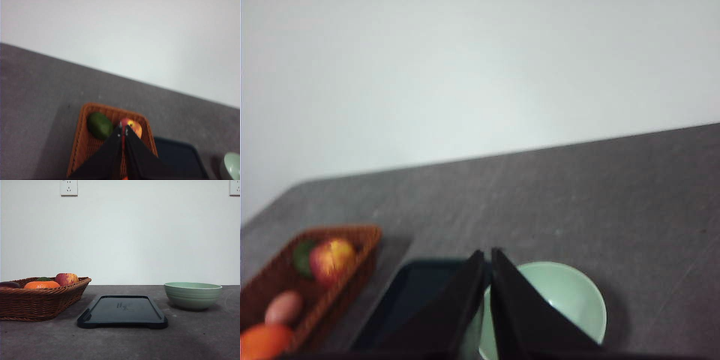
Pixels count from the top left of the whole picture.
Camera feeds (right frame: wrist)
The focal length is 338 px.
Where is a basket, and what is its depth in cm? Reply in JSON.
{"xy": [312, 288], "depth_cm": 56.0}
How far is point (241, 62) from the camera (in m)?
0.832
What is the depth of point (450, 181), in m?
0.758
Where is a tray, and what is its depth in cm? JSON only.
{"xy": [416, 300], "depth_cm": 48.6}
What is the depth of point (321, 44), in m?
0.749
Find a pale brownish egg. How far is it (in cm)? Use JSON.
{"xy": [284, 308], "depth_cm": 48.3}
